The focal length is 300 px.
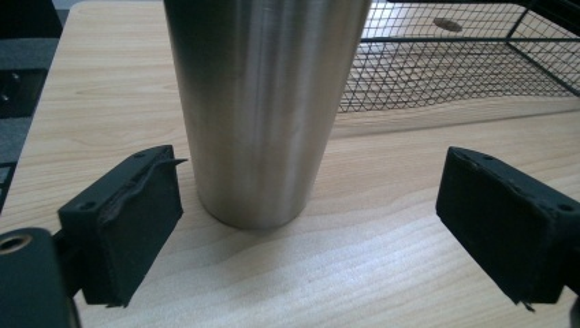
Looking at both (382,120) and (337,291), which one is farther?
(382,120)

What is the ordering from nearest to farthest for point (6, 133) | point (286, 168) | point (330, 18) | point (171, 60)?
point (330, 18) → point (286, 168) → point (171, 60) → point (6, 133)

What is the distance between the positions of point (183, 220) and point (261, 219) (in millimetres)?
55

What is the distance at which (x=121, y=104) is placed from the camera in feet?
0.885

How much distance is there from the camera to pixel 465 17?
526mm

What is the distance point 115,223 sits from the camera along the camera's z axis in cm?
6.6

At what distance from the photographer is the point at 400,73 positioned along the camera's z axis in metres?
0.367

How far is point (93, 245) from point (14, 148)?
3.963 ft

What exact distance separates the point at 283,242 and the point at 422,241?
0.333ft

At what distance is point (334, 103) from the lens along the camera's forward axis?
14.7cm

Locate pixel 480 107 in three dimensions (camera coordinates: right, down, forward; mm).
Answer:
(220, -66, 340)

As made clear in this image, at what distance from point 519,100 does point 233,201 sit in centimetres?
37.8

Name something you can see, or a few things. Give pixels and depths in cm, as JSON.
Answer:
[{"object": "steel tumbler", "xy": [264, 108], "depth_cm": 12.9}]

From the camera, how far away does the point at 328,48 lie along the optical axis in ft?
0.385

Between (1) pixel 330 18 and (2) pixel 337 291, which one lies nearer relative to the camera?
(1) pixel 330 18

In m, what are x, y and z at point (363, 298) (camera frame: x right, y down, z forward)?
(0.046, 0.084, 0.184)

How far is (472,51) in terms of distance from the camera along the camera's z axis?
43.4cm

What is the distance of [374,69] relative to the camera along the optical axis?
0.365m
